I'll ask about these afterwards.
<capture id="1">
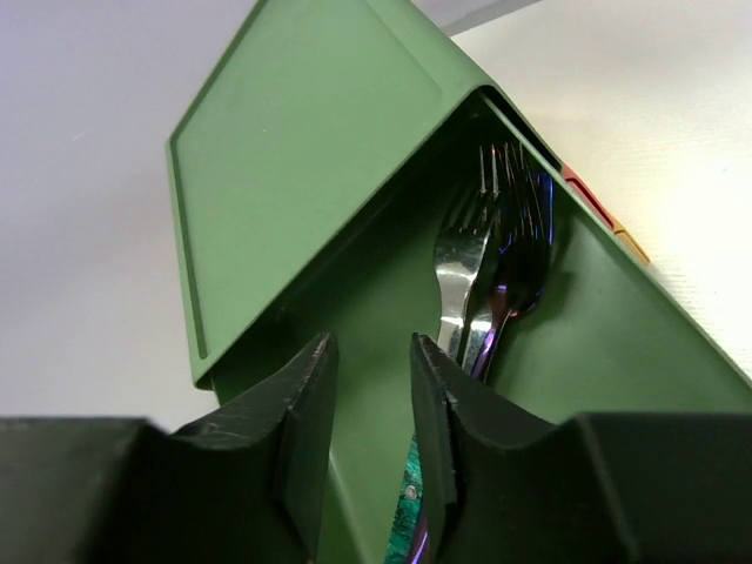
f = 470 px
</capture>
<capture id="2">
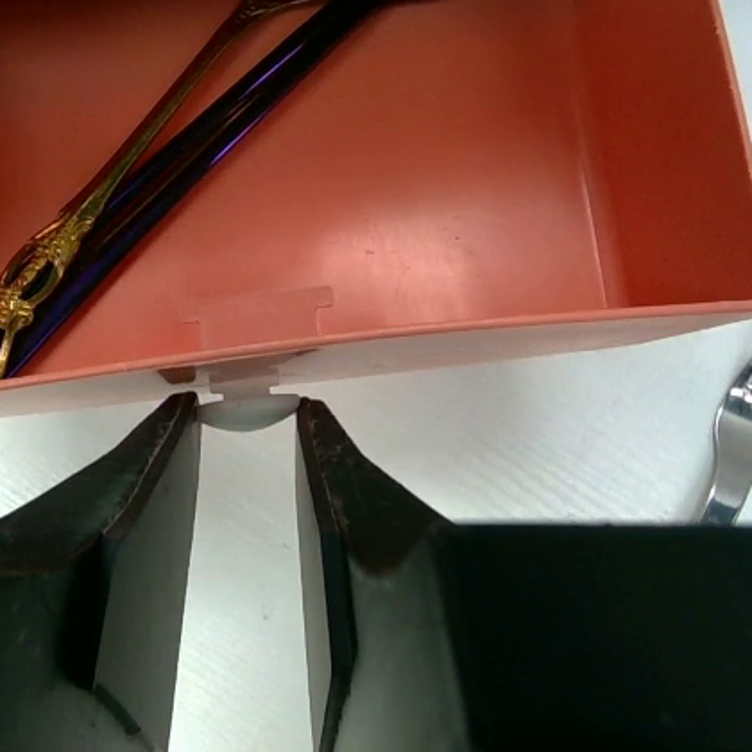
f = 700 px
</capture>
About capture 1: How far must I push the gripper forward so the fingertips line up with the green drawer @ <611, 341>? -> 1.2 cm
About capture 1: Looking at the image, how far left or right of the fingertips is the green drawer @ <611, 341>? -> Right: 8.7 cm
